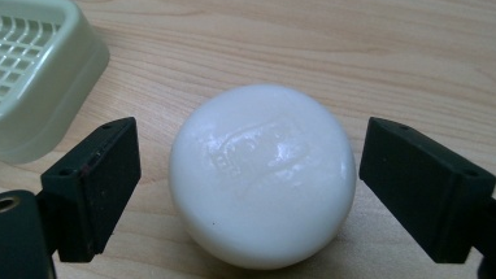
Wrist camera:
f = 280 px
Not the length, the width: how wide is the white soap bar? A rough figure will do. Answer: 62 mm
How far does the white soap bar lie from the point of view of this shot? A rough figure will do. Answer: 93 mm
